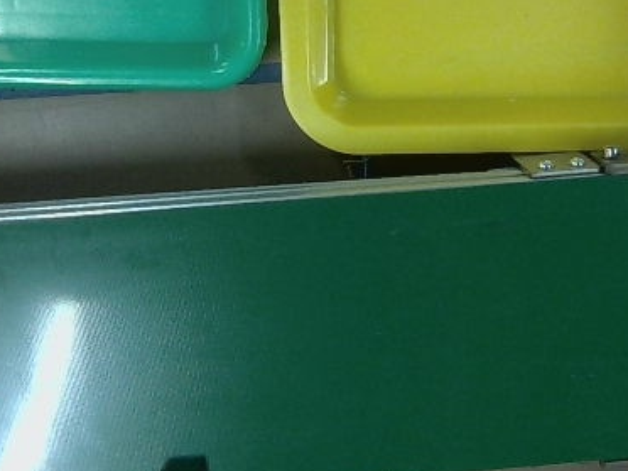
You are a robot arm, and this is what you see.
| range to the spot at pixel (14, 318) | 38.1 centimeters. |
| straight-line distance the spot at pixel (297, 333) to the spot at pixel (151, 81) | 14.2 centimeters. |
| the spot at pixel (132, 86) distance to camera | 38.9 centimeters. |
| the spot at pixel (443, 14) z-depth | 39.1 centimeters. |
